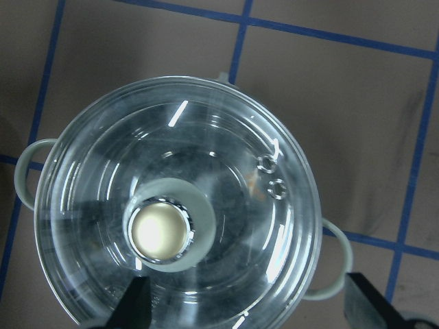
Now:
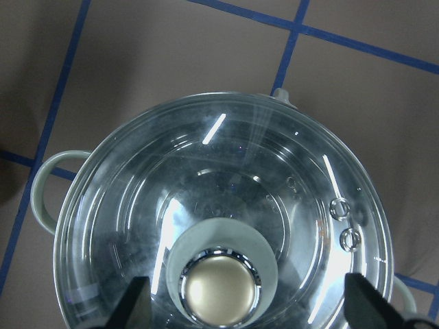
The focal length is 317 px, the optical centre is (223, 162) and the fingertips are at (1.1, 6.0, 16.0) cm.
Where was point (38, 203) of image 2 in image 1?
[20, 187]
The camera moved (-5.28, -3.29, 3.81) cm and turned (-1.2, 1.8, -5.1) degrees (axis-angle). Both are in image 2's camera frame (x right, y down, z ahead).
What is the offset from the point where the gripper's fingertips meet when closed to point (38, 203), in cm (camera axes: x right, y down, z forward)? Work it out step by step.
In image 1: (20, 187)
Lens distortion: small
With the camera's turn undone = (20, 187) rotated by (1.2, -1.8, 5.1) degrees = (5, 162)
Shift in y = 162 - 203 = -41 px
Pixels from centre = 162 - 162 = 0 px
Depth = (focal length × move down - pixels from centre × move ahead) / shift = (317 × (-3.29) - 0 × 3.81) / (-41) = (-1042.93 - 0) / (-41) = -1042.93 / (-41) = 25.4 cm
Right of the camera = (x - centre x) × depth / focal length = (38 - 223) × 25.4 / 317 = -14.8 cm
Down from the camera = (y - centre y) × depth / focal length = (203 - 162) × 25.4 / 317 = 3.3 cm
From the fingertips = (right, down, depth) - fingertips = (-14.8, 3.3, 25.4) - (1.1, 6.0, 16.0) = (-15.9, -2.7, 9.4) cm
Would the fingertips close on that exact spot? no
